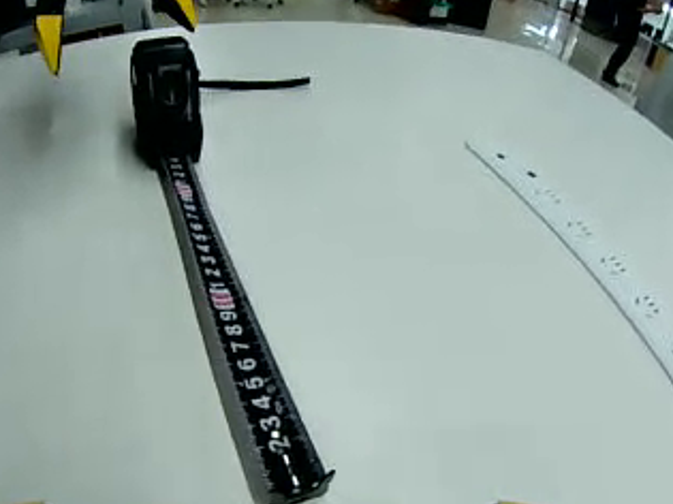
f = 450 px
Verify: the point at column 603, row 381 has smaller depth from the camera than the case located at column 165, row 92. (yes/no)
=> Yes
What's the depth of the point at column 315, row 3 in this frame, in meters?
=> 4.125
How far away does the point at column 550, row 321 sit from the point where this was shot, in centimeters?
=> 25.4
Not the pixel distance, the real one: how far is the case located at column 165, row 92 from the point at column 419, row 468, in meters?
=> 0.271
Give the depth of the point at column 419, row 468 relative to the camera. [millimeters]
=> 175
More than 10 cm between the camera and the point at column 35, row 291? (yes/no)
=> Yes
